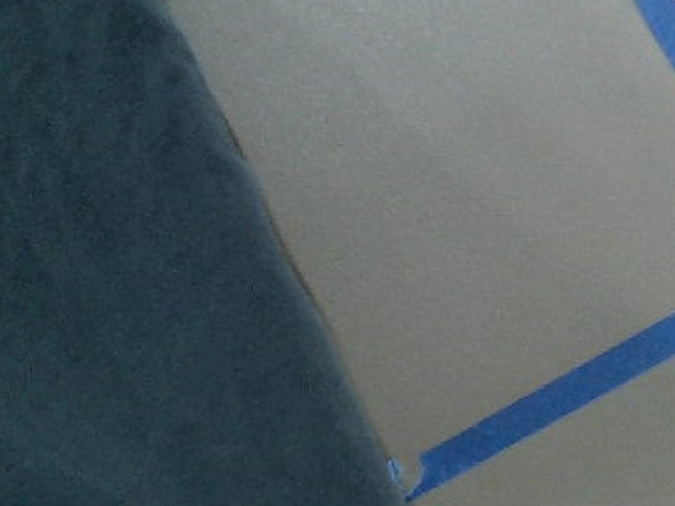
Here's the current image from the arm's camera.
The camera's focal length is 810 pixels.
Tell me how far into the scene the spot at 380,55 sits, measured from the camera. Use a full sentence.
The estimated depth of the spot at 380,55 from the camera is 23.9 cm.
Can you estimate how far the spot at 631,148 is from the spot at 359,125? Use a full sentence.
Taking depth into account, the spot at 359,125 and the spot at 631,148 are 7.7 cm apart.
please estimate depth for the spot at 558,369
Use a full sentence.
The spot at 558,369 lies at roughly 21.7 cm from the camera.
Please tell me the depth of the spot at 359,125 as seen from the camera. Use a full sentence.
From where the picture was taken, the spot at 359,125 is about 23.8 cm away.
The spot at 668,231 — depth? Use a full sentence.
The camera sees the spot at 668,231 at a depth of 21.5 cm.
How far from the camera would you say the spot at 65,480 is? Use a full sentence.
The camera's distance to the spot at 65,480 comes out to 22.6 cm.
How far do you reckon the spot at 380,55 is from the spot at 257,57? Use a full sentence.
The distance of the spot at 380,55 from the spot at 257,57 is about 3.7 cm.
Distance, the spot at 558,369 to the spot at 65,480? Use a full sentence.
The 3D distance between the spot at 558,369 and the spot at 65,480 comes to 13.8 cm.
